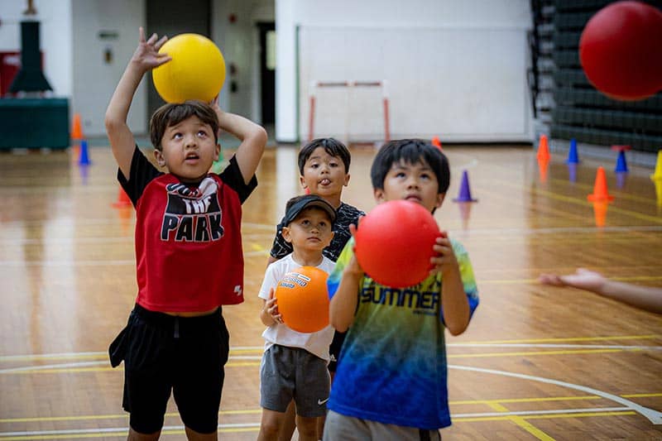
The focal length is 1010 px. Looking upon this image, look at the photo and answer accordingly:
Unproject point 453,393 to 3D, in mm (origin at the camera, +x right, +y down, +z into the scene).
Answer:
(665, 936, 5480)

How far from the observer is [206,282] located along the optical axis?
362cm

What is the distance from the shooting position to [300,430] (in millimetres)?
4074

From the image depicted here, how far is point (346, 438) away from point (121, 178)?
135cm

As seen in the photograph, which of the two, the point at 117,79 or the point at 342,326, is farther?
the point at 117,79

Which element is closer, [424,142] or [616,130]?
[424,142]

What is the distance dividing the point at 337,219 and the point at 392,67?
19.7 m

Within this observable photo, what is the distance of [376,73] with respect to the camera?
2355 cm

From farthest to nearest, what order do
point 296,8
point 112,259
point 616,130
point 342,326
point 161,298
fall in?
point 296,8 > point 616,130 > point 112,259 > point 161,298 > point 342,326

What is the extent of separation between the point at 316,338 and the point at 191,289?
0.62 m

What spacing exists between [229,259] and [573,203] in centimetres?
1044

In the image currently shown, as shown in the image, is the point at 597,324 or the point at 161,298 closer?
the point at 161,298

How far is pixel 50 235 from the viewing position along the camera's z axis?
432 inches

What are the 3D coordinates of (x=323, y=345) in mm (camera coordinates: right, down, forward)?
(-28, 494, 4004)

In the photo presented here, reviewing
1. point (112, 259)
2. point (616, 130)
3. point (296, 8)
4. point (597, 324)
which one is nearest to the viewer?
point (597, 324)

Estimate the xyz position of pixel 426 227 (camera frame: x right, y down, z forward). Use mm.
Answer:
(257, 18, 2721)

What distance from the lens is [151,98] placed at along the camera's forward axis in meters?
28.0

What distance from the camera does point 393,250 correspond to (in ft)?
8.91

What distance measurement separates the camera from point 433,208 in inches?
122

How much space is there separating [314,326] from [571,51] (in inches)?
728

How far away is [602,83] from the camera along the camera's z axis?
11.9 ft

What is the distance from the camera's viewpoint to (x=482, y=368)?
596 cm

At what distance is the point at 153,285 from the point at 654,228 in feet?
28.7
